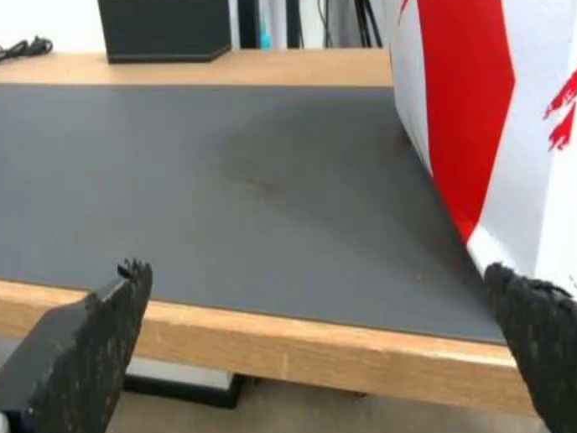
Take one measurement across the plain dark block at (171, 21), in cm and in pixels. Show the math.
True size ≈ 22.5 cm
Edge pixels: (102, 26), (229, 18)
Size in the image = √((229 - 102)² + (26 - 18)²) = 127 px
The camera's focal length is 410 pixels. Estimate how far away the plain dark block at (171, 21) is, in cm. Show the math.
Depth = focal length × true size / size in the image = 410 × 22.5 / 127 = 72.6 cm
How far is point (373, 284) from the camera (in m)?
0.243
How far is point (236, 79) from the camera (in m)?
0.632
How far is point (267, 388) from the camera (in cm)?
129.6
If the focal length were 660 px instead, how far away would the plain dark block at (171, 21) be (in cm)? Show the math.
Depth = focal length × true size / size in the image = 660 × 22.5 / 127 = 116.9 cm
